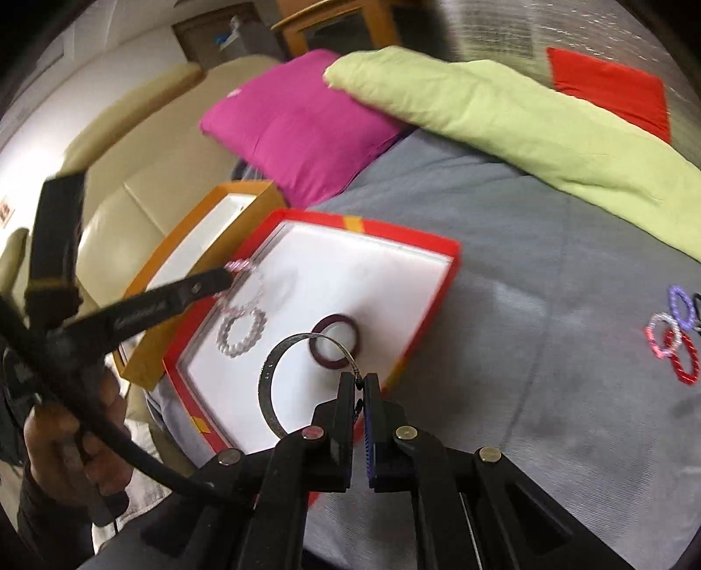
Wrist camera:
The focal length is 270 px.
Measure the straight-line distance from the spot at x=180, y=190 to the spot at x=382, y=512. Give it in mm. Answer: 621 mm.
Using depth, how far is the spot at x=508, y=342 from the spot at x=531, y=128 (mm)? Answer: 284 mm.
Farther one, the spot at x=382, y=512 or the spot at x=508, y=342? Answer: The spot at x=508, y=342.
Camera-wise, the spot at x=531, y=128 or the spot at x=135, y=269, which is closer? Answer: The spot at x=531, y=128.
